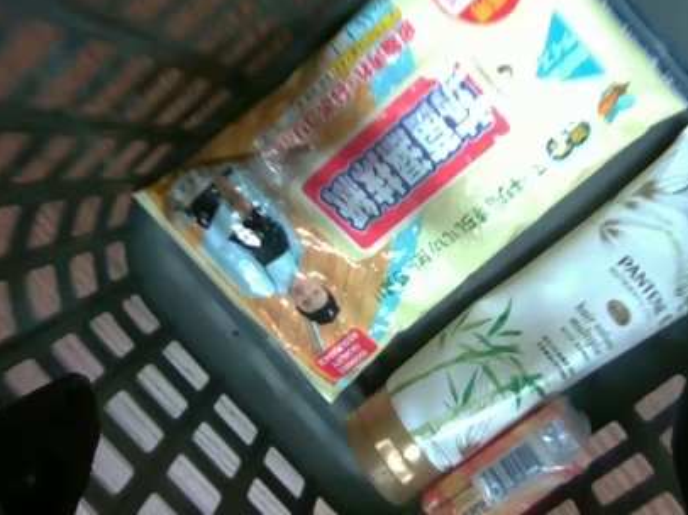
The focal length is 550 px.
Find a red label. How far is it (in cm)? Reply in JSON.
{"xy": [349, 351], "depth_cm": 26.3}
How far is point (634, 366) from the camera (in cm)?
26.5
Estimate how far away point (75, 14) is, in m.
0.133
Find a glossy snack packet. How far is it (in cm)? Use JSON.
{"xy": [485, 85], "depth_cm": 23.1}
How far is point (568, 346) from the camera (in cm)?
23.9
